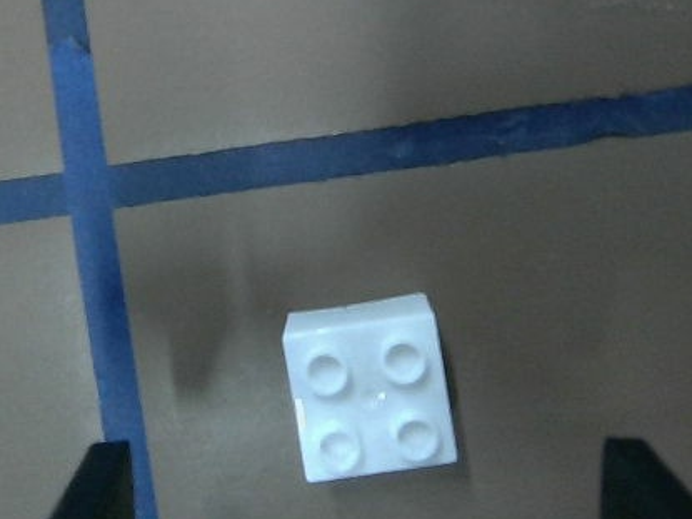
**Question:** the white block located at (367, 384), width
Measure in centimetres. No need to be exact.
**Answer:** Approximately 3 centimetres.

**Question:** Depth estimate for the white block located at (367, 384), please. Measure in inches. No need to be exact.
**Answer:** Approximately 7 inches.

